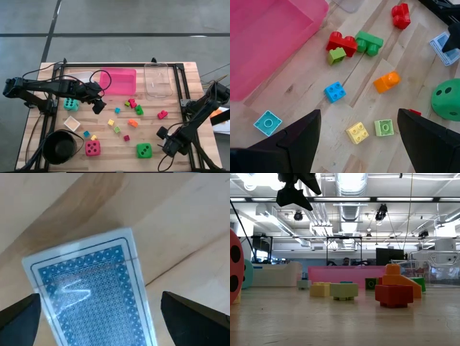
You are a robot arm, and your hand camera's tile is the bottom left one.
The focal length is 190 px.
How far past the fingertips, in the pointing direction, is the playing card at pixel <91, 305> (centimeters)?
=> 1.1 cm.
